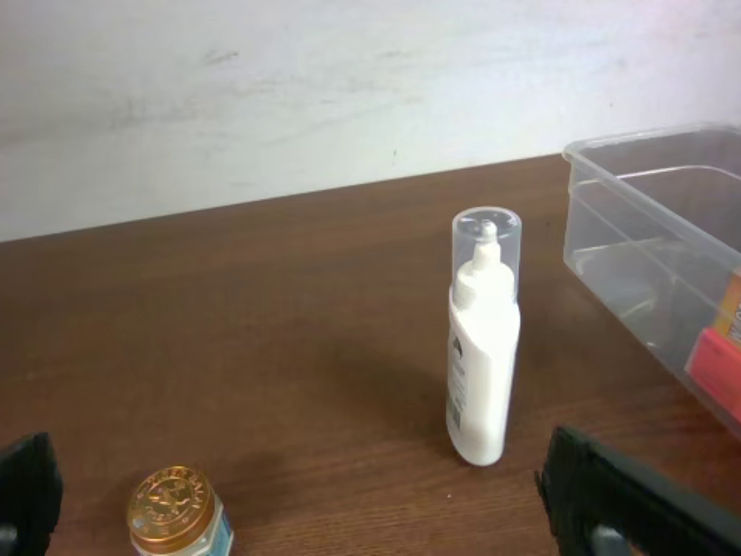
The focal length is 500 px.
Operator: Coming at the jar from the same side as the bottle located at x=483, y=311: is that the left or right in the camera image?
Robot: right
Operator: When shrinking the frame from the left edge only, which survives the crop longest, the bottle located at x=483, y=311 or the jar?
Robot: the bottle
